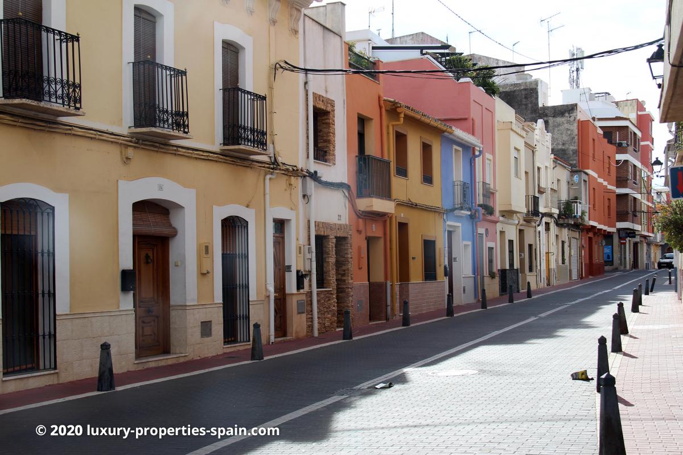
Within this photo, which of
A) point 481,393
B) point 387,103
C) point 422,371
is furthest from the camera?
point 387,103

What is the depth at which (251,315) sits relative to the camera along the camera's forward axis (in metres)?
16.1

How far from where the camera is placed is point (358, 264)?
70.7ft

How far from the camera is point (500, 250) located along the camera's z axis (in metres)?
36.4

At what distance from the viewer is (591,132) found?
5609 cm

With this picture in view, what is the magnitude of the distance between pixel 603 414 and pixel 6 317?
8.41 m

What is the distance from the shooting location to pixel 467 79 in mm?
31047

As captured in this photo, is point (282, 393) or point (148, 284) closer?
point (282, 393)

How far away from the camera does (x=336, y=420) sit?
27.2 feet

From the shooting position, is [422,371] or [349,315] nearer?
[422,371]

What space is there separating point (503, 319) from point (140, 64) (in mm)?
12991

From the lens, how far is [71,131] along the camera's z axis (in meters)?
11.6

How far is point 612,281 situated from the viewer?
45.8 meters

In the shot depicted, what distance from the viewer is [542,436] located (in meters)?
7.23

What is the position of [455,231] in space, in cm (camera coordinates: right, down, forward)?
(457, 15, 3042)

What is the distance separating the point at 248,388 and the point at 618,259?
65.2 metres

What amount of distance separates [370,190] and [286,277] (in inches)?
194

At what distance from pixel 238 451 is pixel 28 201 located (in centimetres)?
608

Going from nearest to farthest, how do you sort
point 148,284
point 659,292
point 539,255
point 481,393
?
1. point 481,393
2. point 148,284
3. point 659,292
4. point 539,255

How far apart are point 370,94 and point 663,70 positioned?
1062cm

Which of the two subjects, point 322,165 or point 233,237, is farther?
point 322,165

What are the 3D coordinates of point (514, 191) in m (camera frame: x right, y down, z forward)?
(8.36, -1.75, 36.59)

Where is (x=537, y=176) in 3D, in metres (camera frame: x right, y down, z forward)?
(11.10, -2.92, 42.81)
